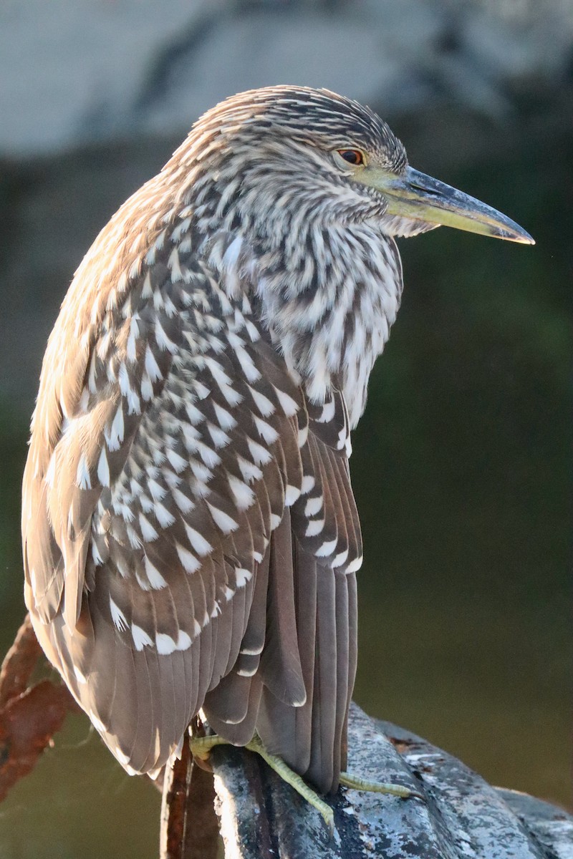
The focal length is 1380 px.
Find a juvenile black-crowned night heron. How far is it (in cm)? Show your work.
Position in the image: (223, 426)
Edge pixels: (151, 767), (296, 91)
Apparent span = √((296 − 151)² + (767 − 91)²) = 691 px
Real span ≈ 34.5 cm
Distance = focal length × real span ÷ apparent span = 1380 × 34.5 ÷ 691 = 68.9 cm
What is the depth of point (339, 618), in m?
0.694
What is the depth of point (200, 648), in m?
0.679
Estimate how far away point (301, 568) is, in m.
0.691
